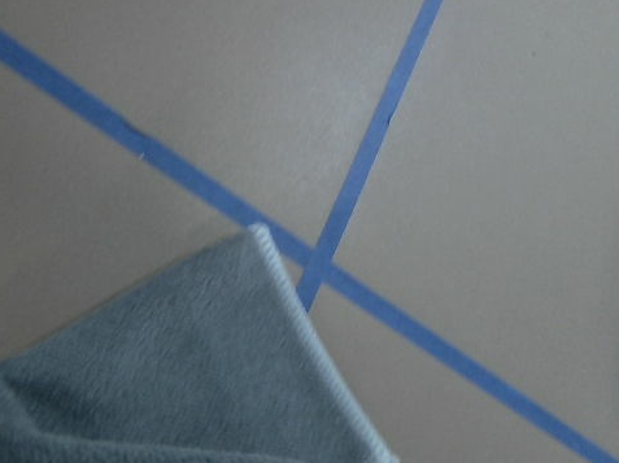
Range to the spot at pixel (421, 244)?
29.8 cm.
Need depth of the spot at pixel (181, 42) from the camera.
24.8 cm.
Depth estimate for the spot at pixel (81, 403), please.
20.3 cm.
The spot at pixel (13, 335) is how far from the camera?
20.2 cm.
